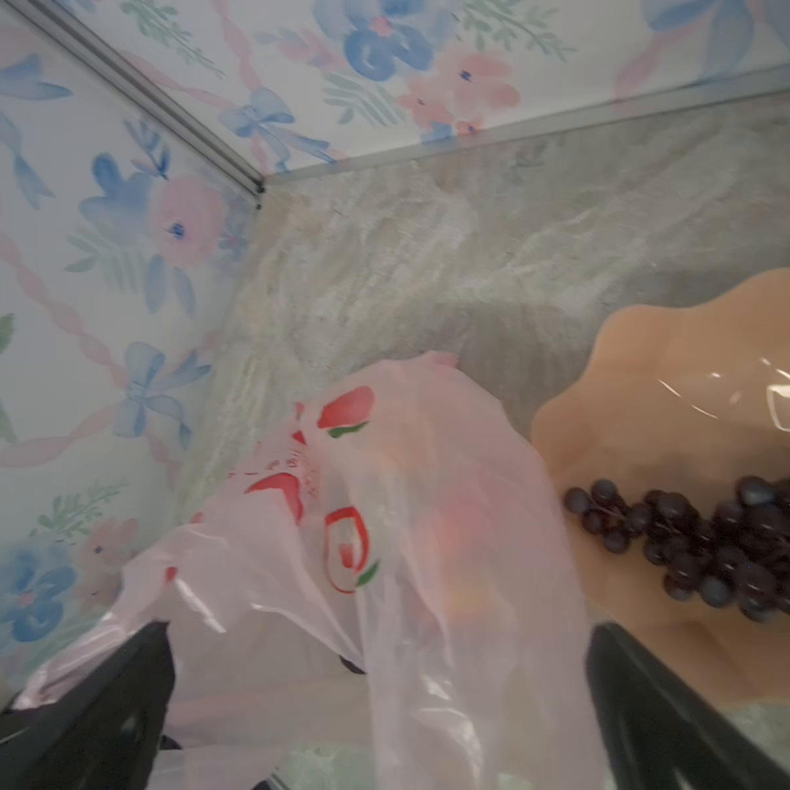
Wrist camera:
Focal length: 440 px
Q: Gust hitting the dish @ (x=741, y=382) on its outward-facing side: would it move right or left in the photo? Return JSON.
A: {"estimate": "left"}
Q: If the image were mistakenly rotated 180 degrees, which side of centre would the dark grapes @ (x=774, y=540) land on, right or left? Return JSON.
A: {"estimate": "left"}
